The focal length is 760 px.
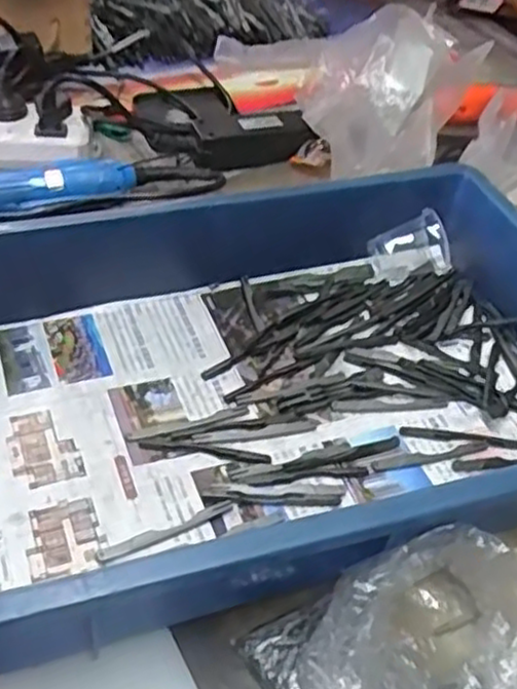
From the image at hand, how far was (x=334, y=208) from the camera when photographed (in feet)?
1.904

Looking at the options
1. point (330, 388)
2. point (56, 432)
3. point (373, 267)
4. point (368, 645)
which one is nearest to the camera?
point (368, 645)

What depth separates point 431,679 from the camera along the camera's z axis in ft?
1.239

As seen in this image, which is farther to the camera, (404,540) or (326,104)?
(326,104)

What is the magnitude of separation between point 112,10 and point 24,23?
11.9 cm

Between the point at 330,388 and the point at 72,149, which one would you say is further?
the point at 72,149

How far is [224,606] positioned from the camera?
384mm

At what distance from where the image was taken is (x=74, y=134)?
2.263ft

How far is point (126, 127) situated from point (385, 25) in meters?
0.256

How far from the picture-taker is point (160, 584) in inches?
12.51

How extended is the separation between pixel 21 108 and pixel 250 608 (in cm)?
50.4

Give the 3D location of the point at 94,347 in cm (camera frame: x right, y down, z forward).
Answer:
(-11.4, 0.3, 52.3)

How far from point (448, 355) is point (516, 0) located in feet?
2.138

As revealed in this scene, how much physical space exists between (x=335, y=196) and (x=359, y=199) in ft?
0.066

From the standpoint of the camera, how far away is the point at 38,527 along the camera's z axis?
1.339ft

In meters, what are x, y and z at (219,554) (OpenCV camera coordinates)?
(-0.017, 0.092, 0.325)

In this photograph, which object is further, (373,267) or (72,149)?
(72,149)

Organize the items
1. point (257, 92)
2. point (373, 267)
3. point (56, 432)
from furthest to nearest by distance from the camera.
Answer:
point (257, 92), point (373, 267), point (56, 432)

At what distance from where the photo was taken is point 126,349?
1.719ft

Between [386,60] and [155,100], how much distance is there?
0.876 feet

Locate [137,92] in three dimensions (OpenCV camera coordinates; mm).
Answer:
(-125, -258, 798)

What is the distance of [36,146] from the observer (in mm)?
675

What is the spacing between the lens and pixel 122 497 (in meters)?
0.428
